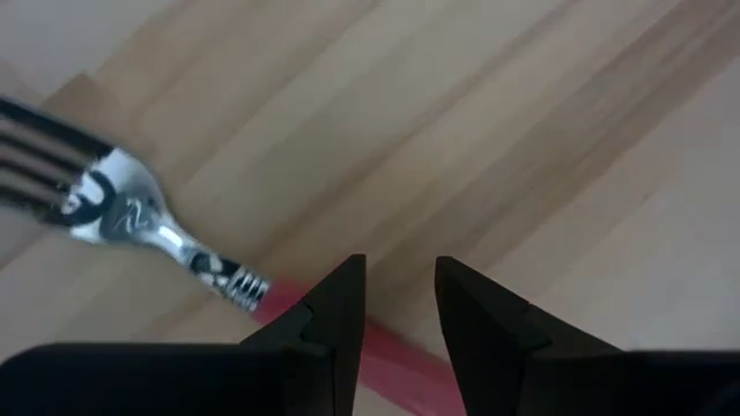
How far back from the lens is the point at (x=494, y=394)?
7 cm.
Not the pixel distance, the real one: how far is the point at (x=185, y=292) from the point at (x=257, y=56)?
The distance is about 7 cm.
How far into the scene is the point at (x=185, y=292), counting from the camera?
It's roughly 11 cm from the lens.
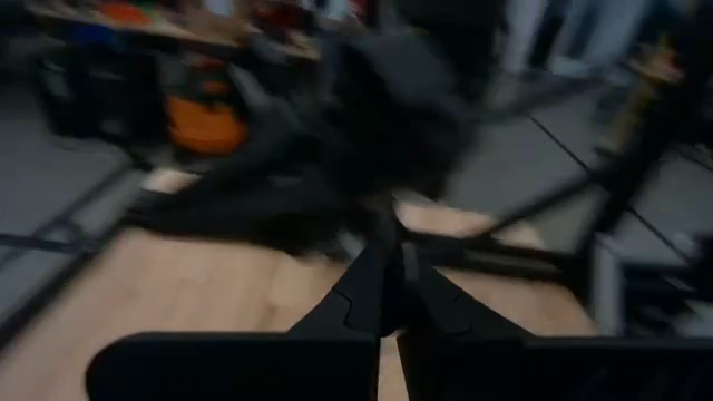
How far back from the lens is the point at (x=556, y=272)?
60 cm.
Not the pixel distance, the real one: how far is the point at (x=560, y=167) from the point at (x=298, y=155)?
The distance is about 364 cm.
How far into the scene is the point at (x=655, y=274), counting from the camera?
It's roughly 61 cm from the lens.
